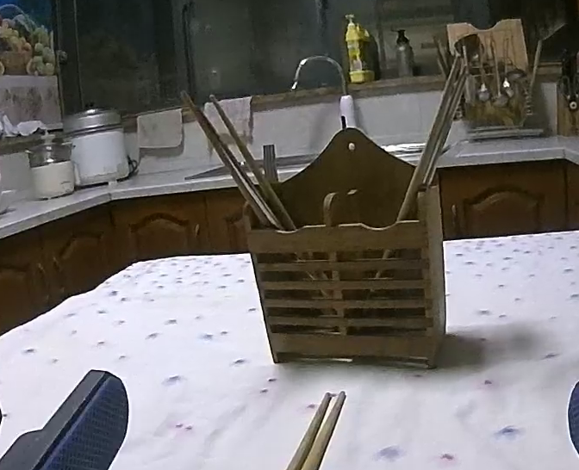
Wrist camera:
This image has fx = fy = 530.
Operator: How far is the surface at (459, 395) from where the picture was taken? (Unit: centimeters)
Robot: 34.1
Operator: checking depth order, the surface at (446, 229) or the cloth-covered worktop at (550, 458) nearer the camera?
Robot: cloth-covered worktop at (550, 458)
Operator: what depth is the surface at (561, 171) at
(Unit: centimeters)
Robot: 131.3
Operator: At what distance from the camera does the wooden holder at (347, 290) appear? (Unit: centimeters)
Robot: 40.7
